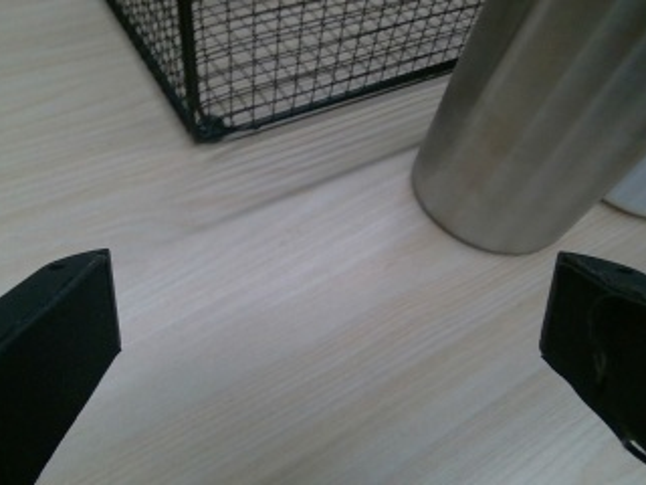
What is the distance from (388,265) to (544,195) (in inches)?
2.95

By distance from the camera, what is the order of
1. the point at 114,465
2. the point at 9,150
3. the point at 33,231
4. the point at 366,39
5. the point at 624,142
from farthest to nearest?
the point at 366,39, the point at 9,150, the point at 33,231, the point at 624,142, the point at 114,465

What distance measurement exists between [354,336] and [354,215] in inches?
2.67

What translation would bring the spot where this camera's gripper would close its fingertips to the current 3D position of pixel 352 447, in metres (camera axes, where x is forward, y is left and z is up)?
(0.056, -0.010, -0.072)

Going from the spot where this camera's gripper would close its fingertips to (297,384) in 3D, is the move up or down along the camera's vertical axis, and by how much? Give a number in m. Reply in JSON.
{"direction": "down", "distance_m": 0.051}

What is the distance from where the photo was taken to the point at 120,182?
0.224 meters

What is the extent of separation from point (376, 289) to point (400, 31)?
22.9 centimetres

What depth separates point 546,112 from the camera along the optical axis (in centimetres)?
17.3

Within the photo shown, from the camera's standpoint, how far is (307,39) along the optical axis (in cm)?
31.8

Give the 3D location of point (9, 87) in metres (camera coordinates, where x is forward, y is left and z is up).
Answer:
(0.251, 0.191, 0.094)

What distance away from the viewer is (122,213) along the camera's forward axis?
214 millimetres

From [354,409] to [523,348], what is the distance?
0.085 m

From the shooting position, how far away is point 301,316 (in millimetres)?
198

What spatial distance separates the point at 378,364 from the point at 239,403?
0.200 feet

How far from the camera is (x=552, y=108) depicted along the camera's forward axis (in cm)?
17.1

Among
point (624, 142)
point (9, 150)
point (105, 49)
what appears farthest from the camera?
point (105, 49)

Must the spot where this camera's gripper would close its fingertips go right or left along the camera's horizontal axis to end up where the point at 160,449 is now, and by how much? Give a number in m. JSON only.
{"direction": "left", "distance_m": 0.062}

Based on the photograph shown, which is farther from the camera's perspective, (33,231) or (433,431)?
(33,231)

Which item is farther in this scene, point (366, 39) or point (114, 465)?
point (366, 39)

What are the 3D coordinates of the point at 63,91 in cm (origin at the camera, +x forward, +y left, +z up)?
(25.5, 15.9, 9.2)

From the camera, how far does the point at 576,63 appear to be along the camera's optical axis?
159mm

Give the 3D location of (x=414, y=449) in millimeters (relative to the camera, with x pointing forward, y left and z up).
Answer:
(173, -35, -81)

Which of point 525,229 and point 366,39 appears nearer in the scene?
point 525,229

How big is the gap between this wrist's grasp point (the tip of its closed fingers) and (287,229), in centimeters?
11.1

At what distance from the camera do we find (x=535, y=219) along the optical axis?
21.0 centimetres

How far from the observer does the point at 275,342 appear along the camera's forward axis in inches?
7.46

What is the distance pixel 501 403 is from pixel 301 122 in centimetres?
18.4
